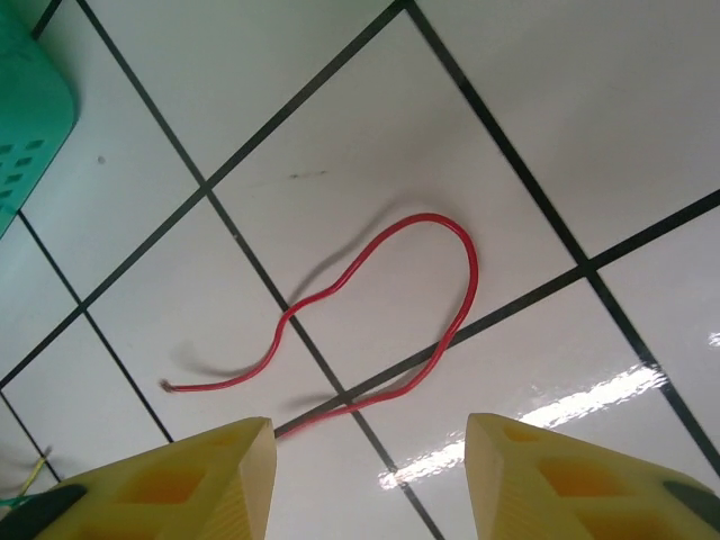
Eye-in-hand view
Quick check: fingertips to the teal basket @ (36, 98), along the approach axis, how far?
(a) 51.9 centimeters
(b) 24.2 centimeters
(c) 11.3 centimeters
(c)

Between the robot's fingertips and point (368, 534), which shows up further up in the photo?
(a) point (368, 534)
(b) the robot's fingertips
(b)

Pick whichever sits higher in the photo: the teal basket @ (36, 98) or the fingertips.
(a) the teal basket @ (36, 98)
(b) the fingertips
(a)

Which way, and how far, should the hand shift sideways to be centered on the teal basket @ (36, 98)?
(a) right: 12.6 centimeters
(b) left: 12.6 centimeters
(b)

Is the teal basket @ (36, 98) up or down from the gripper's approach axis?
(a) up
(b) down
(a)

